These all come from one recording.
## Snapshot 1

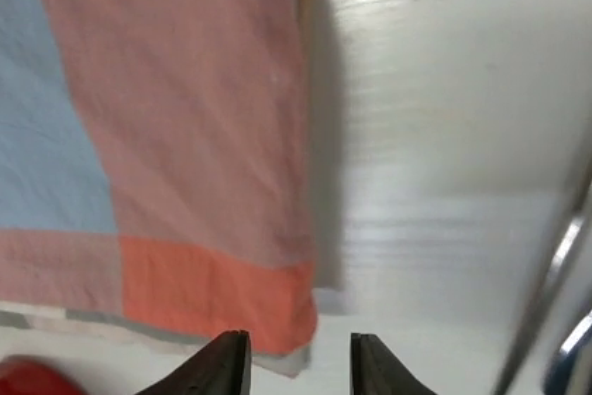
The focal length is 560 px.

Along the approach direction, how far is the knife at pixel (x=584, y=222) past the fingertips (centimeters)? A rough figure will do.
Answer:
4
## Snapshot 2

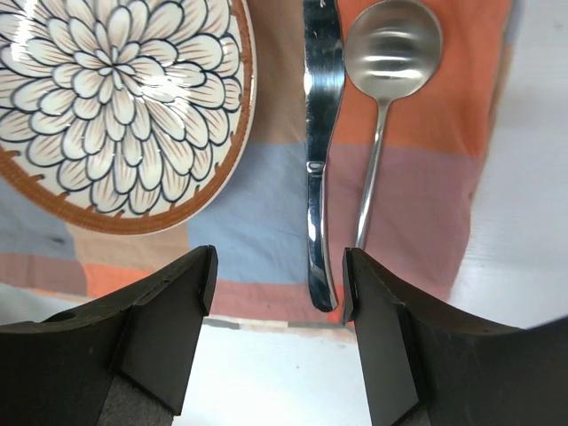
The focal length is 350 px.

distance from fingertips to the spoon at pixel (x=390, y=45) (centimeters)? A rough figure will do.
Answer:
12
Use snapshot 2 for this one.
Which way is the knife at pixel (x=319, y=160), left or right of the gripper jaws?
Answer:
right
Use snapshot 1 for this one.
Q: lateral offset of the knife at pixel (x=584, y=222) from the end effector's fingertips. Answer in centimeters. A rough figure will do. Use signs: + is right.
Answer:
9
